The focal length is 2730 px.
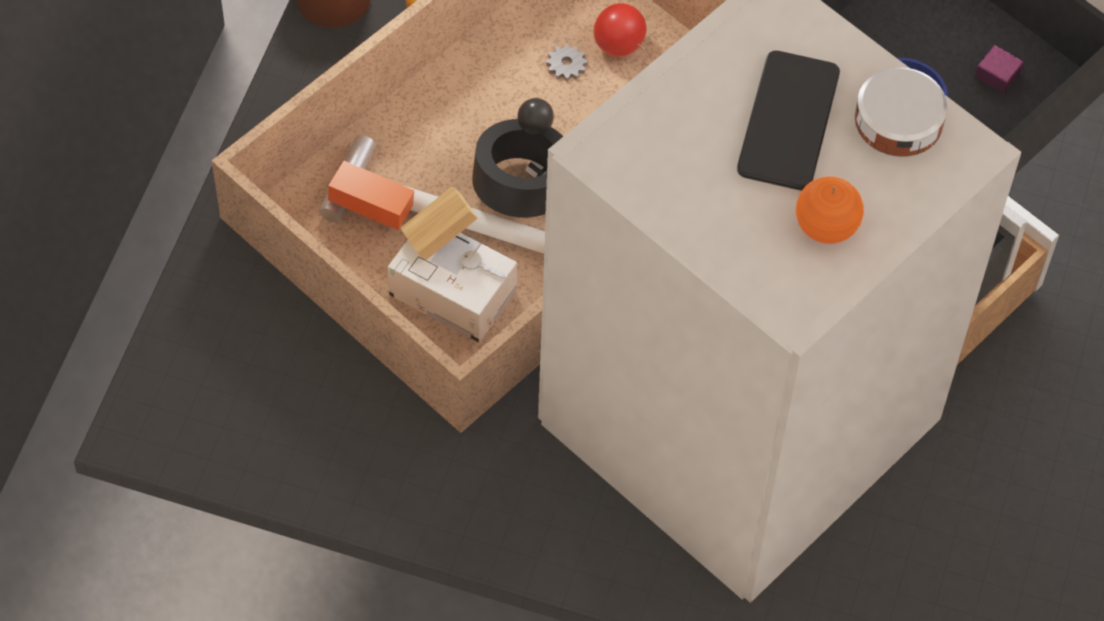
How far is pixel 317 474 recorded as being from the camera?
3.011 meters

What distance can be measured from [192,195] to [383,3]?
27.40 inches

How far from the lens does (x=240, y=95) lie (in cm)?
402.0

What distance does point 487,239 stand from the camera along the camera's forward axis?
3169mm

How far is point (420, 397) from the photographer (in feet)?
10.050

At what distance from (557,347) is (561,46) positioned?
568mm

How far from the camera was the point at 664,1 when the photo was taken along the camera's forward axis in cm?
333.0

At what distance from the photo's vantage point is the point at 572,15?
10.948 feet

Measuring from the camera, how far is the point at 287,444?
3030 mm

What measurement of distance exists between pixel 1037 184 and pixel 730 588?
652 mm

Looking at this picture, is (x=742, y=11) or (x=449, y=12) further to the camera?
(x=449, y=12)

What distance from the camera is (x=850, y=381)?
267.0 cm

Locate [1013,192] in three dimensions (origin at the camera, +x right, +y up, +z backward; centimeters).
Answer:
(54.5, 13.9, -322.2)

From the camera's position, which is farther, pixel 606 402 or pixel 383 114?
pixel 383 114

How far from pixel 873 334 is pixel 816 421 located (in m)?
0.109

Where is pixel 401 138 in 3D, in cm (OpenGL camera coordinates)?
(-17.8, 20.5, -323.9)

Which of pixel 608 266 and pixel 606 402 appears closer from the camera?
pixel 608 266
